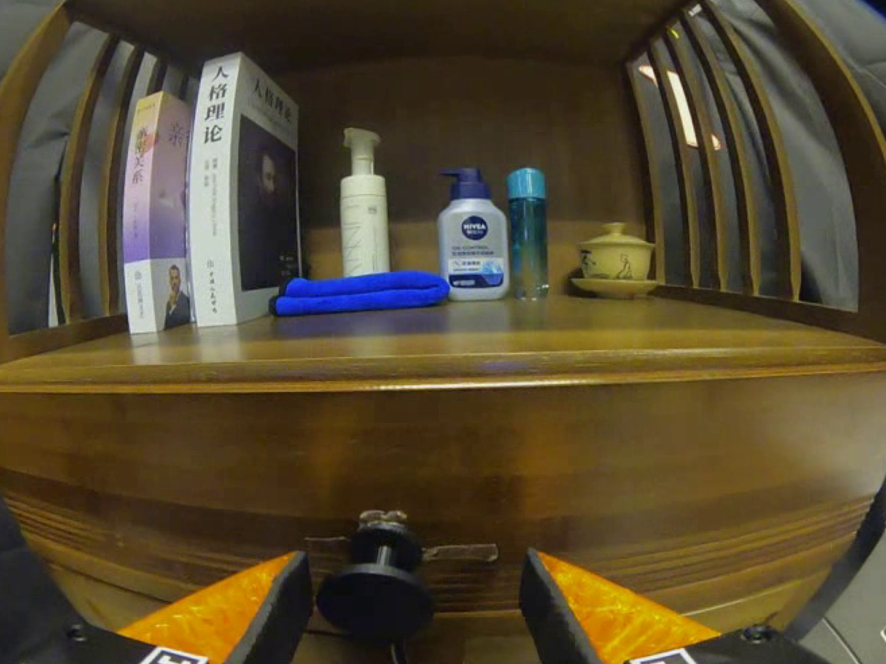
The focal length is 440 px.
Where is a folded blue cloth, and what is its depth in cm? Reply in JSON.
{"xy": [361, 291], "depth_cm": 32.9}
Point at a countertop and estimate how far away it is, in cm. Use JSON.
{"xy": [498, 349], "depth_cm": 15.8}
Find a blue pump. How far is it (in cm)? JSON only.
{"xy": [473, 237], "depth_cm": 35.7}
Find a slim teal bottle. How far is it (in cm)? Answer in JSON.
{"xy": [527, 229], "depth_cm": 37.1}
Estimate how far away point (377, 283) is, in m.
0.330
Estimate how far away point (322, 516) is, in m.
0.159
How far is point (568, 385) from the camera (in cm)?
14.2
